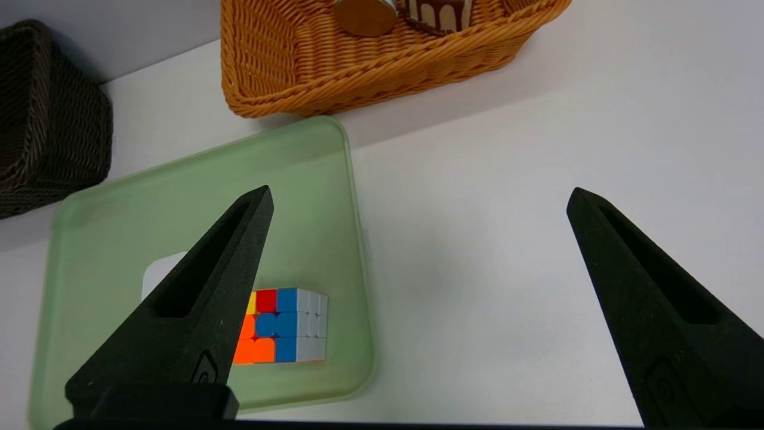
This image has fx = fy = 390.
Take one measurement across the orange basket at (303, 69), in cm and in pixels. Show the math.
Physical span ≈ 26.5 cm
Opposite edges: (221, 58), (513, 58)
Span in pixels = 513 - 221 = 292 px
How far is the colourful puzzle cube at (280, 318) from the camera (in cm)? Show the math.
Physical span ≈ 5.5 cm
Opposite edges: (280, 288), (280, 362)
Span in pixels = 362 - 288 = 74 px
Distance = focal length · physical span / span in pixels = 390 · 5.5 / 74 = 29.0 cm
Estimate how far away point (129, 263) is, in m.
0.425
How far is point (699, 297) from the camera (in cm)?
7.5
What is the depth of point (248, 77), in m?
0.359
